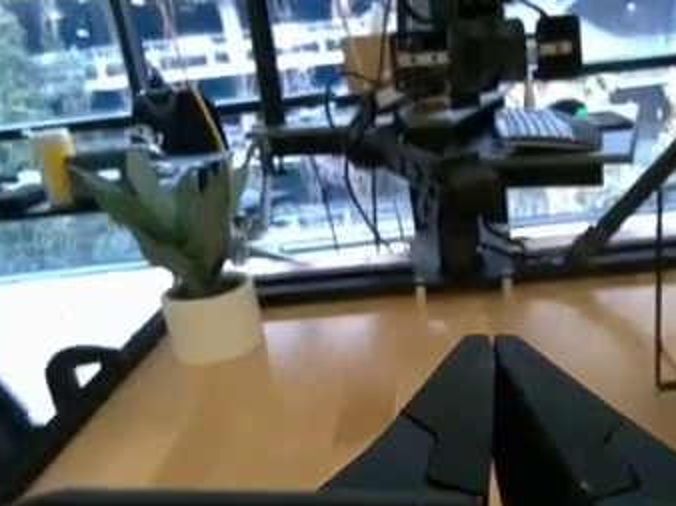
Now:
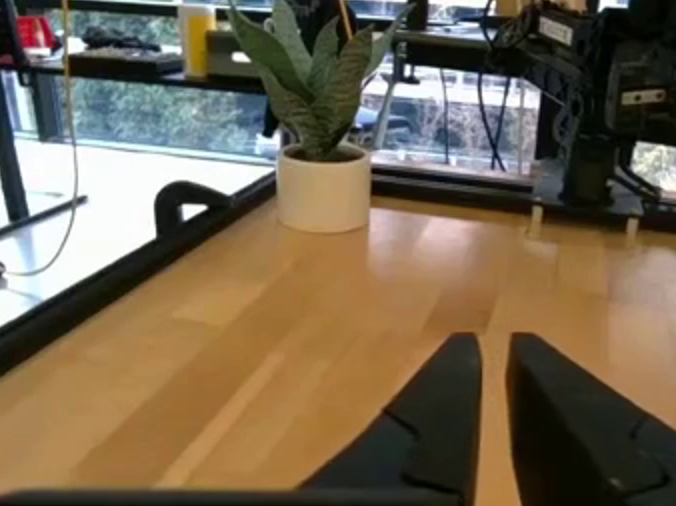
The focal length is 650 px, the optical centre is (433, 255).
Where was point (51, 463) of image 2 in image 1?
out of view
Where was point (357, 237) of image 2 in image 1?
[256, 358]
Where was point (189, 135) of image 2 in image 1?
[66, 246]
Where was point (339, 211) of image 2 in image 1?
[232, 339]
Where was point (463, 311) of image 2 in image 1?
[370, 408]
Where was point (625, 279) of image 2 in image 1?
hidden
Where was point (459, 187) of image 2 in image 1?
[344, 282]
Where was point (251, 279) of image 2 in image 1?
[159, 433]
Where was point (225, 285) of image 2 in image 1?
[134, 446]
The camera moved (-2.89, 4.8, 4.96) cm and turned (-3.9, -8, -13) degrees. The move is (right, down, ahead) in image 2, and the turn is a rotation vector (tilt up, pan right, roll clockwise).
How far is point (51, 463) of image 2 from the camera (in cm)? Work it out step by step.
Same point in image 1: out of view, so can't triangulate
Depth ≈ 34.2 cm
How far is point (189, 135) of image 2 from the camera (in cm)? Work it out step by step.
Same point in image 1: (66, 246)
Lens distortion: small
Without the rotation = (66, 246) rotated by (3.9, 8, 13) degrees = (190, 136)
Parallax in x = 190 − 189 = 1 px, too small to triangulate
Depth ≈ 348.4 cm
